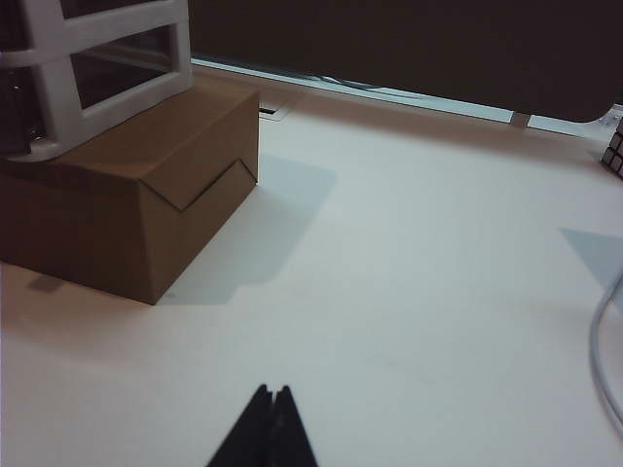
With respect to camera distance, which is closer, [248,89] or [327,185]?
[248,89]

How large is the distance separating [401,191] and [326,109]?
0.217 m

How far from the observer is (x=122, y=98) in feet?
0.933

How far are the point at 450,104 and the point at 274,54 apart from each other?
0.891 ft

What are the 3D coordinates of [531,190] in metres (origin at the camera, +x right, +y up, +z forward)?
(0.228, 0.045, 0.475)

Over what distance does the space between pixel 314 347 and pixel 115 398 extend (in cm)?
11.2

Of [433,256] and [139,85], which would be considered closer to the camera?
[139,85]

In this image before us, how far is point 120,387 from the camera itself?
23.7 cm

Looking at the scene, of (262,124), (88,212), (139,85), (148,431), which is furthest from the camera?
(262,124)

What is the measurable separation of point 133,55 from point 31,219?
13.1 cm

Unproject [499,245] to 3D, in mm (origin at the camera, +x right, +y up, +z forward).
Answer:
(157, -12, 382)

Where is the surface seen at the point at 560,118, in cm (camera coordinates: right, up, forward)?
(33.2, 15.5, 60.7)

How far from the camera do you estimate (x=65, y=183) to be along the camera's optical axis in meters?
0.246

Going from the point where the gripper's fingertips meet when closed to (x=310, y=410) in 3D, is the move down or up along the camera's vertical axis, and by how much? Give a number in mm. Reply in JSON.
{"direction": "down", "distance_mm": 58}

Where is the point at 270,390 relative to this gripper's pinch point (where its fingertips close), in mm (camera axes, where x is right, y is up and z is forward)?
(-17, -50, 148)

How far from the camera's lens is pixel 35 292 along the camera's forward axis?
0.284 m

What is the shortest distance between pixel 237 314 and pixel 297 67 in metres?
0.473

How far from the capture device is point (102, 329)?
0.267 m

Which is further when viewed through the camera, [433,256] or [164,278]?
[433,256]

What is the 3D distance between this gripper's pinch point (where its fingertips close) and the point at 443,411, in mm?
180

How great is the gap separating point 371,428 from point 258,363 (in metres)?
0.072

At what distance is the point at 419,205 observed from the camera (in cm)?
42.3

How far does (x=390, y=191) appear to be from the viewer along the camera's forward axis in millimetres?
440

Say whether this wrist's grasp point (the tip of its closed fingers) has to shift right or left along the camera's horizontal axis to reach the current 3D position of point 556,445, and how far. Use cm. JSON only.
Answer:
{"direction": "right", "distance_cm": 13.6}

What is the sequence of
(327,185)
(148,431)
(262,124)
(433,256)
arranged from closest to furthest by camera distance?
(148,431) → (433,256) → (327,185) → (262,124)

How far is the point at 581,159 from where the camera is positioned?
558mm

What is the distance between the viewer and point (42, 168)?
0.804ft
